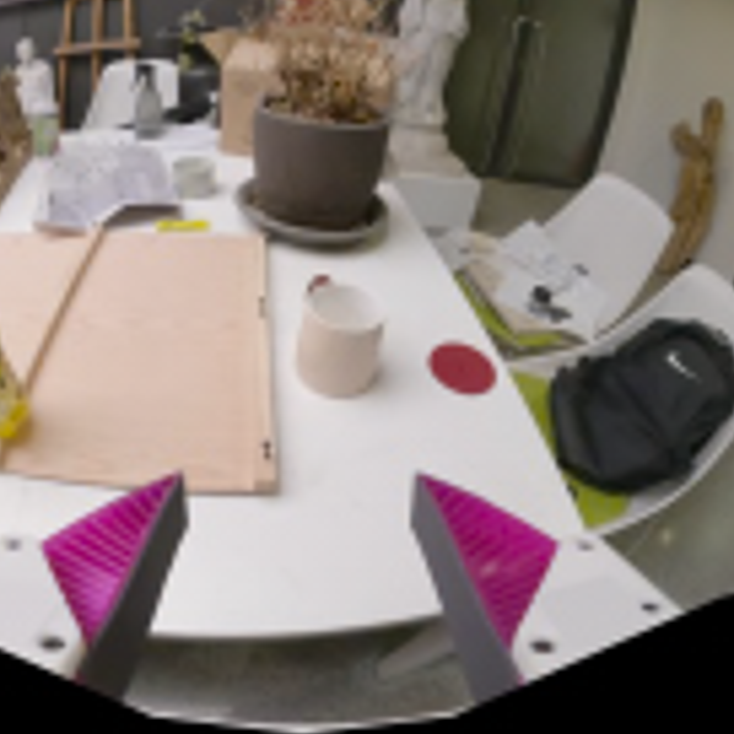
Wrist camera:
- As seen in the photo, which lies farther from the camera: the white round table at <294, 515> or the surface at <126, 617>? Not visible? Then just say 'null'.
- The white round table at <294, 515>
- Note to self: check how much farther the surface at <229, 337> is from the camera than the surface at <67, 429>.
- 14.8 cm
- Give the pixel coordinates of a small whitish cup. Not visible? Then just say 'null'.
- <342, 337>
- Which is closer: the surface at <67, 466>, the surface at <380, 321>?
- The surface at <67, 466>
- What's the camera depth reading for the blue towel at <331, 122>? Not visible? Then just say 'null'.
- null
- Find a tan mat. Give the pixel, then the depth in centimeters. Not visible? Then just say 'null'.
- <105, 342>, 50.0 cm
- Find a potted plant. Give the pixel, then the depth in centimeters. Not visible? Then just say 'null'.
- <326, 116>, 65.6 cm
